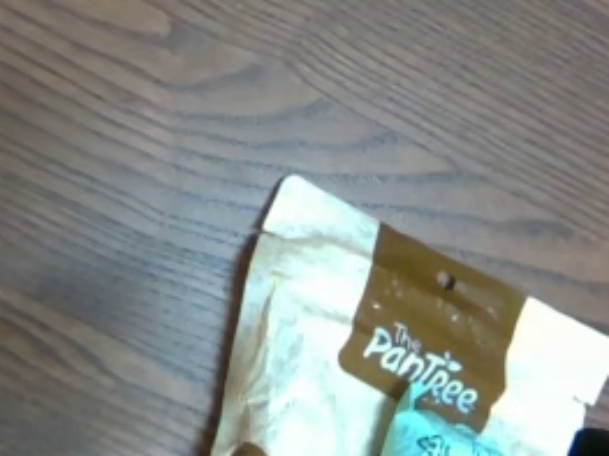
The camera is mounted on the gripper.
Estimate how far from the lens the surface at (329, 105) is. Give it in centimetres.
31.1 centimetres from the camera.
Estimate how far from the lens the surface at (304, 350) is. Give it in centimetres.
27.8 centimetres from the camera.
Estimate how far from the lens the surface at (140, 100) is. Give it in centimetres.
28.7 centimetres from the camera.
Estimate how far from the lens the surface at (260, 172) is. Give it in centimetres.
30.1 centimetres from the camera.
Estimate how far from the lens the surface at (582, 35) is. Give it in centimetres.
34.7 centimetres from the camera.
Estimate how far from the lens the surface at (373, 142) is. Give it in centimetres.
31.6 centimetres from the camera.
